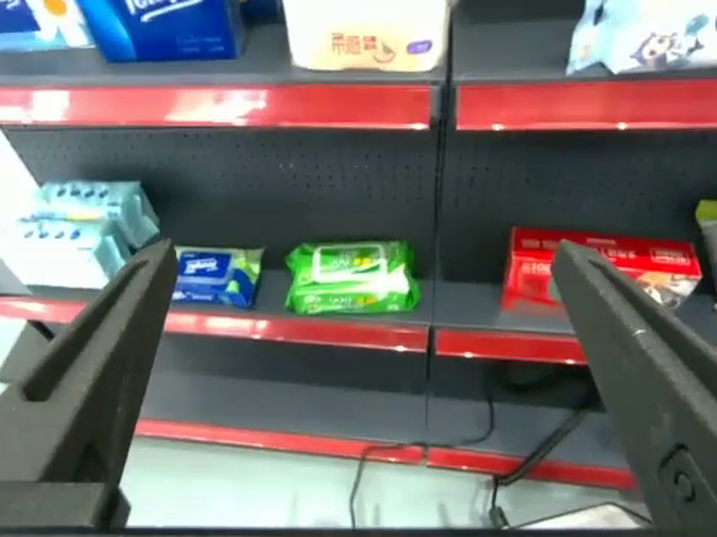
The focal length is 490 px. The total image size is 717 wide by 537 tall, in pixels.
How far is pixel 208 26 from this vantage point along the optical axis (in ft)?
1.558

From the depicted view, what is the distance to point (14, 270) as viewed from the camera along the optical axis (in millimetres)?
776

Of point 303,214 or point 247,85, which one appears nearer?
point 247,85

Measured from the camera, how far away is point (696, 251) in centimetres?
81.4

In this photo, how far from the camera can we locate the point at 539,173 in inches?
31.93

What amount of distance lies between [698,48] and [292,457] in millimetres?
1044

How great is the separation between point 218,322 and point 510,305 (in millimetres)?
445

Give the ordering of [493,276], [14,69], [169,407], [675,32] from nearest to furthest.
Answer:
[675,32]
[14,69]
[493,276]
[169,407]

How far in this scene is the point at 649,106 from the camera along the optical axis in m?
0.433

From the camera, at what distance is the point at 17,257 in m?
0.757

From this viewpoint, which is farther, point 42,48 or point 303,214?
point 303,214

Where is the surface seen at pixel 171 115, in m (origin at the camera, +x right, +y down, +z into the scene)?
(-0.190, -0.155, 0.483)

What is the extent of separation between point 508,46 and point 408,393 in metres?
0.730

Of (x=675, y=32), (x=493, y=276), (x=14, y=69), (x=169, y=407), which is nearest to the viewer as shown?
(x=675, y=32)

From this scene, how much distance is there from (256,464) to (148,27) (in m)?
0.953

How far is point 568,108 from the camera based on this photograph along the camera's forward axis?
439 millimetres

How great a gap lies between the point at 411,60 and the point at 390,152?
1.153 feet

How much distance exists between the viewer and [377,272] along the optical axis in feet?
2.350

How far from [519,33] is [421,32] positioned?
12.5 cm

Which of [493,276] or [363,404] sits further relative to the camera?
[363,404]

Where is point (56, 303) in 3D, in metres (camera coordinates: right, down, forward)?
(-0.502, 0.058, 0.776)

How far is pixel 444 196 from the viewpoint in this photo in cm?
84.3

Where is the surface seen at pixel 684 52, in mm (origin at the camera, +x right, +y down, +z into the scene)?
(263, -175, 409)
